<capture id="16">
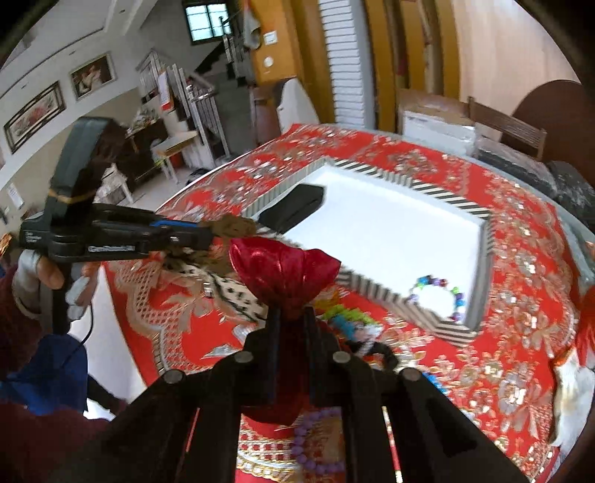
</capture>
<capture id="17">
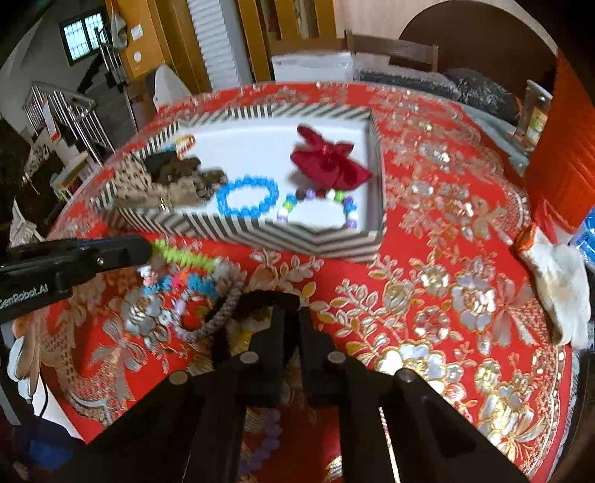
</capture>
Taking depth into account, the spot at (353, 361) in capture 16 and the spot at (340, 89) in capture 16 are 136.0 cm apart.
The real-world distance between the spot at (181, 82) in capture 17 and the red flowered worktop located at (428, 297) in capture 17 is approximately 134.9 cm.
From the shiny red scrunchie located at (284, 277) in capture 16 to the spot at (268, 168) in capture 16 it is 43.9 cm.
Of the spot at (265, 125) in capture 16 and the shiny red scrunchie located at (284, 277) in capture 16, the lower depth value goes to the shiny red scrunchie located at (284, 277) in capture 16.
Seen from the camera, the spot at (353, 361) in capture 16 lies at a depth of 7.1 cm.
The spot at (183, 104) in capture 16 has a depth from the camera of 224.8 cm.
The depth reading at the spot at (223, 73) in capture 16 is 273.5 cm.
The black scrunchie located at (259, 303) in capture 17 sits 15.2 cm from the camera.
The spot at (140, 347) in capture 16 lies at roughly 22.8 cm from the camera.
